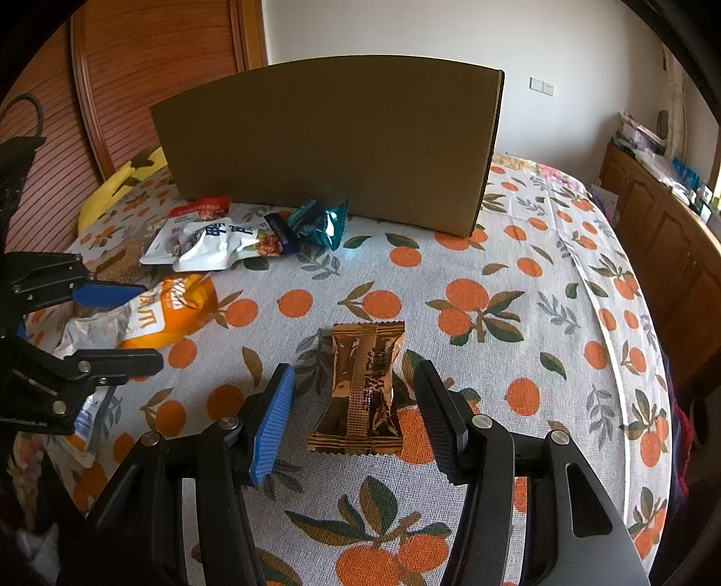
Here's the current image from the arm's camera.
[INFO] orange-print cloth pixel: (518, 316)
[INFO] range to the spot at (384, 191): 18.4 centimetres
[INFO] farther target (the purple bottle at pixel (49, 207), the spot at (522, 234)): not found
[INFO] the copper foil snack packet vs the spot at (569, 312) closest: the copper foil snack packet
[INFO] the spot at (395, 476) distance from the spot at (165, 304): 14.2 centimetres
